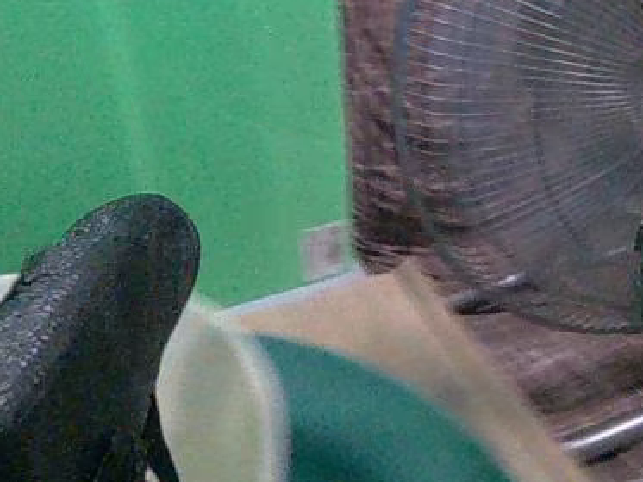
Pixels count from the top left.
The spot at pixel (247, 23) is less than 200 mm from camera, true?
No.

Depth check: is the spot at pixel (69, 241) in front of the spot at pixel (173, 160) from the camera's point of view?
Yes.

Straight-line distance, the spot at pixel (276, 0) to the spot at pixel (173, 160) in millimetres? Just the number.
73

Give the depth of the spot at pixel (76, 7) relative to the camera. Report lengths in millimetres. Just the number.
232

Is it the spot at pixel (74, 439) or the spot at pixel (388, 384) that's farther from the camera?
spot at pixel (388, 384)

